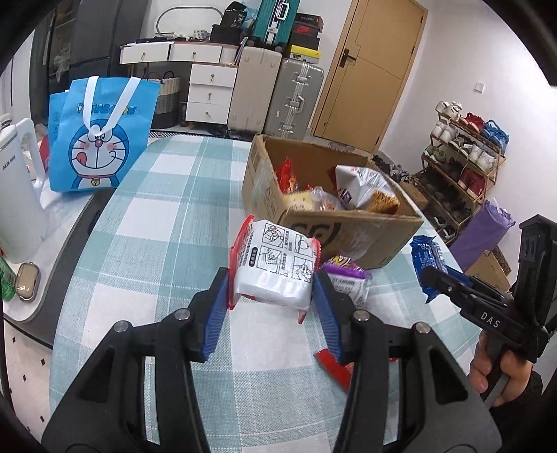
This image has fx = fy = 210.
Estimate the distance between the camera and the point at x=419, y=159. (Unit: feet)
Looks like 8 ft.
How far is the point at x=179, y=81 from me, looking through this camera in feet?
Roughly 6 ft.
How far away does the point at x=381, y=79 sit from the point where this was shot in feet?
Looks like 8 ft.
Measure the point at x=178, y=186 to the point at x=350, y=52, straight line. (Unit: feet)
About 11 ft, straight-line.
